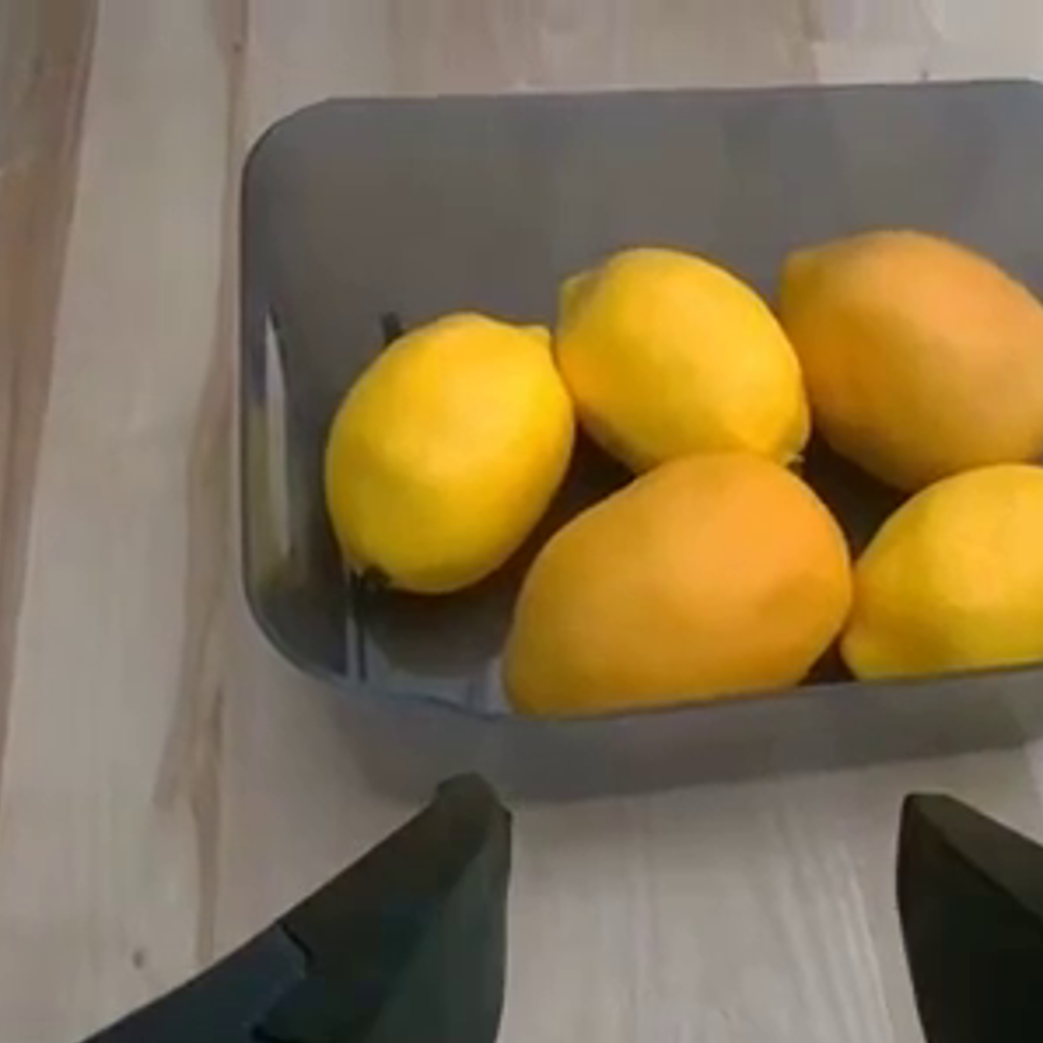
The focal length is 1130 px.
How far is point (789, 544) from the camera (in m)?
0.229
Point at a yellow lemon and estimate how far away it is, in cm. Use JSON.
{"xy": [453, 421], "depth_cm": 24.1}
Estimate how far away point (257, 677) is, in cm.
26.4
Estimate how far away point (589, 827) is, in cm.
25.4
